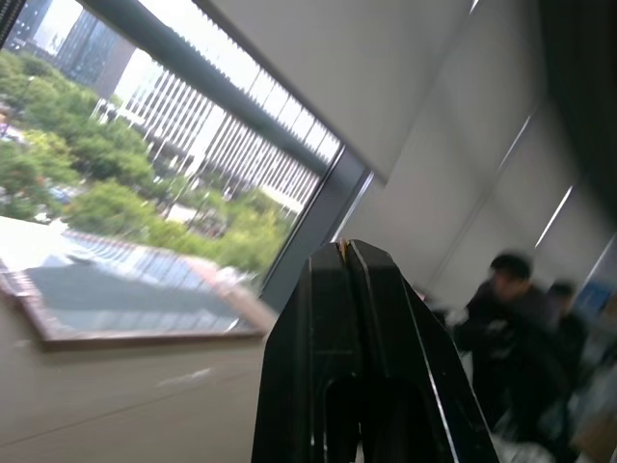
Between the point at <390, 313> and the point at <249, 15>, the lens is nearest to the point at <390, 313>.
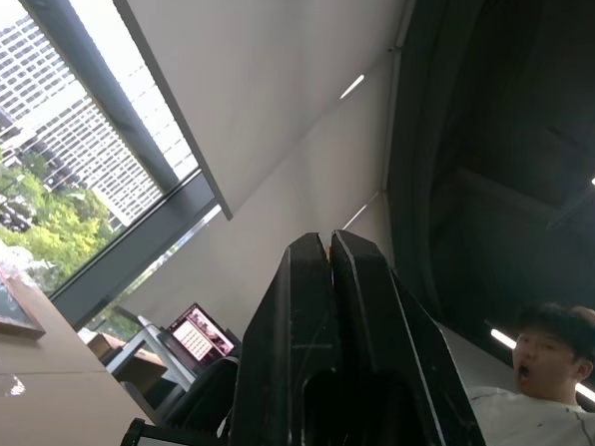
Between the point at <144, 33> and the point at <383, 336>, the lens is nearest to the point at <383, 336>.
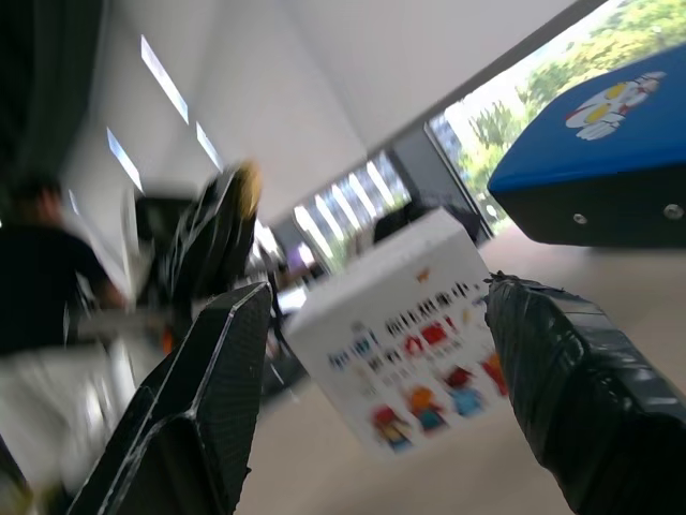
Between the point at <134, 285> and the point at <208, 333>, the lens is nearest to the point at <208, 333>.
